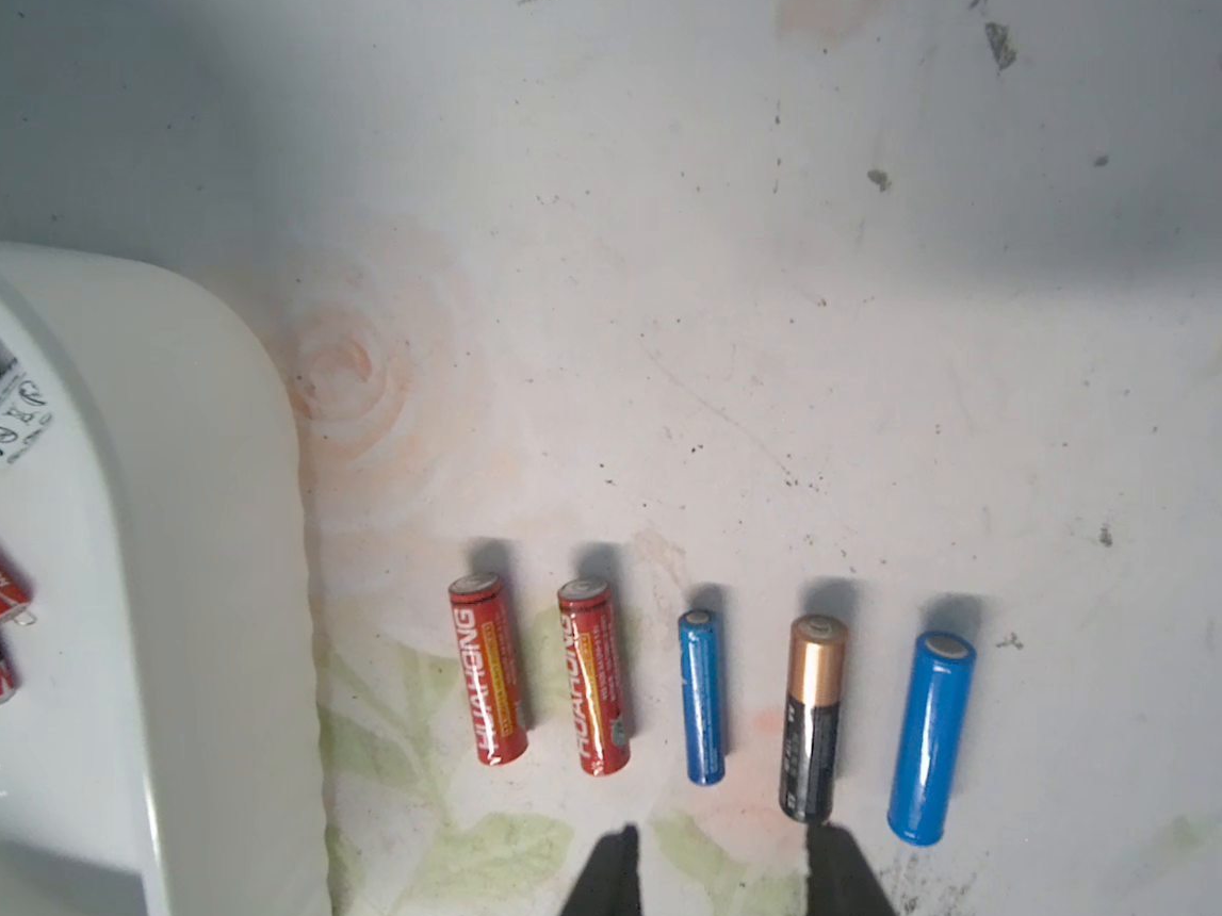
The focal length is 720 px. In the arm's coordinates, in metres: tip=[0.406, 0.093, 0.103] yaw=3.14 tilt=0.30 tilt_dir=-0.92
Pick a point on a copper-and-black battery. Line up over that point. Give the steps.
Copper-and-black battery: pixel (819, 637)
Where the gripper would land: (767, 573)
Gap right in the image: about 0.014 m
Gap up in the image: about -0.009 m
Image right, in the arm's axes = (cos(yaw), sin(yaw)) = (cos(3.14), sin(3.14)) = (-1.000, 0.002)
Image up, in the arm's axes = (-sin(yaw), cos(yaw)) = (-0.002, -1.000)
Move = gap right * image right + gap up * image up = 0.014 * (-1.000, 0.002) + (-0.009) * (-0.002, -1.000) = (-0.014, 0.009) m
Target = tip + move = (0.406, 0.093) + (-0.014, 0.009) = (0.392, 0.102) m
Distance to move = sqrt((-0.014)^2 + 0.009^2) = 0.017 m
Already lined up (within 0.02 m)? 0.017 < 0.02, so yes
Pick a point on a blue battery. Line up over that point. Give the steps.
Blue battery: pixel (941, 677)
Where the gripper would land: (767, 573)
Gap right in the image: about 0.042 m
Gap up in the image: about -0.016 m
Image right, in the arm's axes = (cos(yaw), sin(yaw)) = (cos(3.14), sin(3.14)) = (-1.000, 0.002)
Image up, in the arm's axes = (-sin(yaw), cos(yaw)) = (-0.002, -1.000)
Move = gap right * image right + gap up * image up = 0.042 * (-1.000, 0.002) + (-0.016) * (-0.002, -1.000) = (-0.042, 0.016) m
Target = tip + move = (0.406, 0.093) + (-0.042, 0.016) = (0.364, 0.109) m
Distance to move = sqrt((-0.042)^2 + 0.016^2) = 0.045 m
Already lined up (within 0.02 m)? 0.045 >= 0.02, so no
